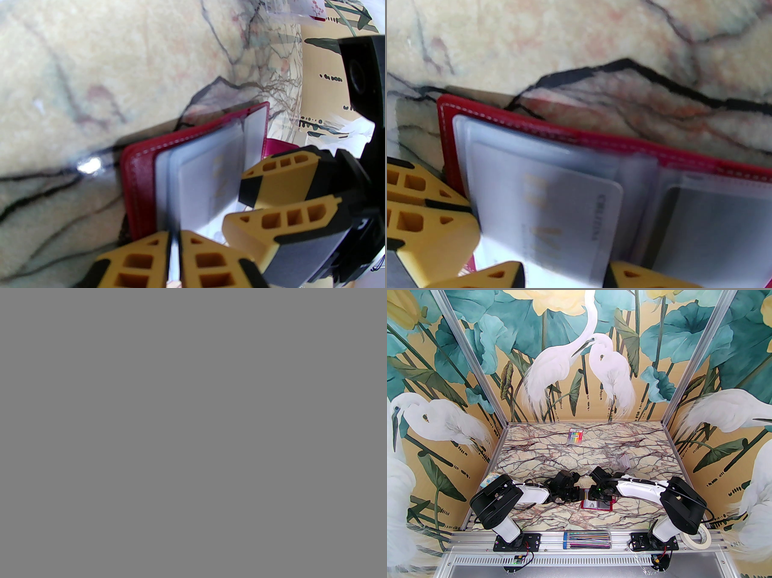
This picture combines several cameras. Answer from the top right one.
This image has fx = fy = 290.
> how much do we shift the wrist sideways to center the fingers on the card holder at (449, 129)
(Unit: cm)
left 4.7 centimetres
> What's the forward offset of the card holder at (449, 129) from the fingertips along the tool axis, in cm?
3.0 centimetres
